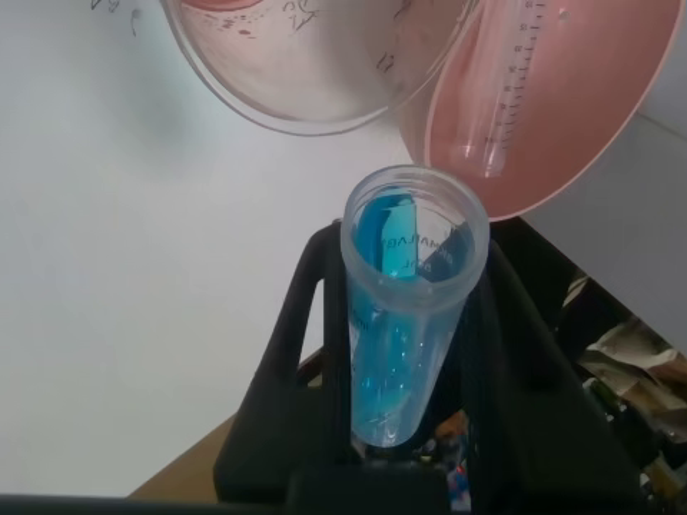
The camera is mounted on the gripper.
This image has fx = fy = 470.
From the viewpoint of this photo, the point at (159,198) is 9.3 in away.
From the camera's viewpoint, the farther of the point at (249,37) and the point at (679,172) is the point at (679,172).
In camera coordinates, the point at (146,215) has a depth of 9.5 in.
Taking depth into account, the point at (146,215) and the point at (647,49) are 10.8 in apart.
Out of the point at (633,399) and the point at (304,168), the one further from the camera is the point at (633,399).
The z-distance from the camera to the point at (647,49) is 9.3 in.
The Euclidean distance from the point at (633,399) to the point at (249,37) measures 48.3 in.
